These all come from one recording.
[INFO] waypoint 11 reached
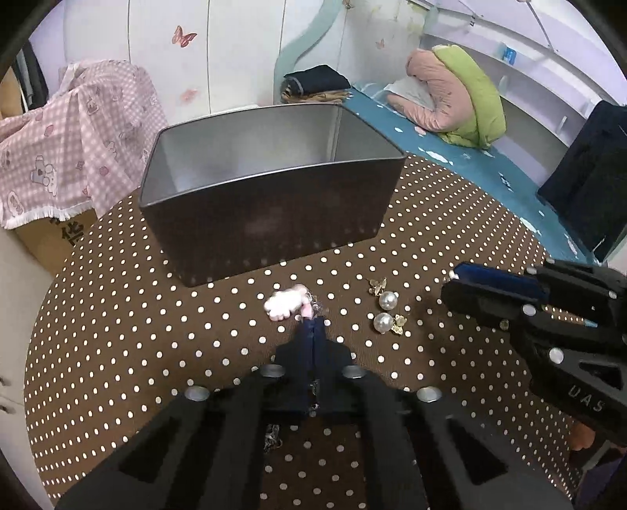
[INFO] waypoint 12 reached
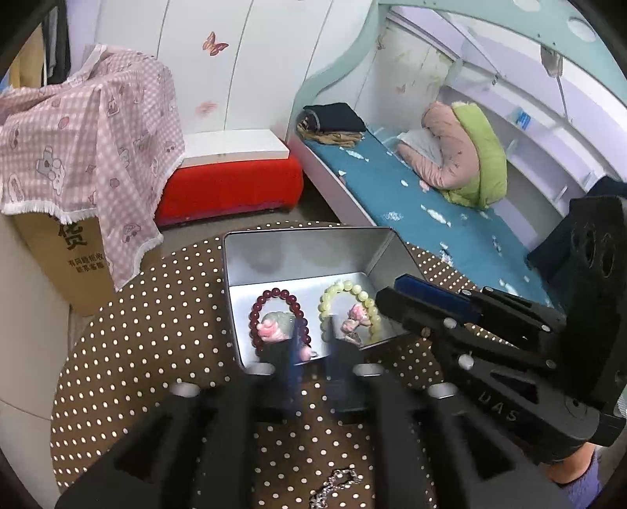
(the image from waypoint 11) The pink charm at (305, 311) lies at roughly 13.1 cm from the camera.
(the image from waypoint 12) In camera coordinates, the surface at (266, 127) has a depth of 123.8 cm.
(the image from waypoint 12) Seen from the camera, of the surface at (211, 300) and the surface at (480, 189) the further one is the surface at (480, 189).
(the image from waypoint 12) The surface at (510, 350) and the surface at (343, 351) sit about 7.9 cm from each other.
